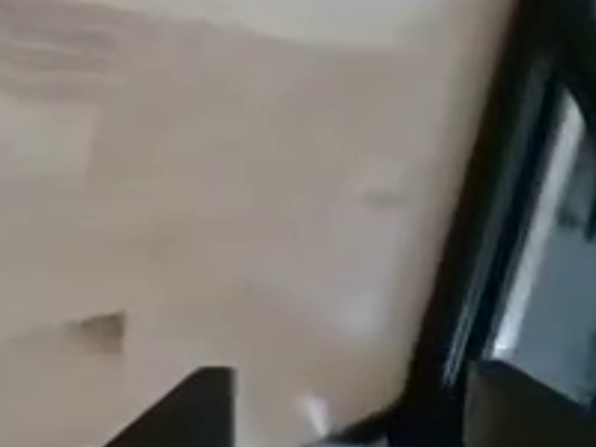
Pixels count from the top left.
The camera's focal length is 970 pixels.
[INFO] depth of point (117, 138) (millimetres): 275
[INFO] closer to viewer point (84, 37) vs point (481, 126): point (84, 37)
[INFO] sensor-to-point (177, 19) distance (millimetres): 279
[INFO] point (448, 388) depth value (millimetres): 527
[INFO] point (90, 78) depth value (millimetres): 258
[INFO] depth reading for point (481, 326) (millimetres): 543
